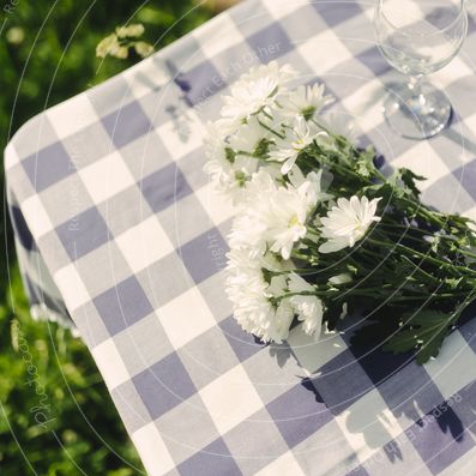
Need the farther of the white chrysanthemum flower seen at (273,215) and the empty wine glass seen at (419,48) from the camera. The empty wine glass
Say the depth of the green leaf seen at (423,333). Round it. About 36 inches
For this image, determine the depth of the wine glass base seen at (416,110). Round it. About 41 inches
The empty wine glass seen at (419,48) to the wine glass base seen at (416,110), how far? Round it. About 3 inches
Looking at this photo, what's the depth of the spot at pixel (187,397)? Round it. About 37 inches
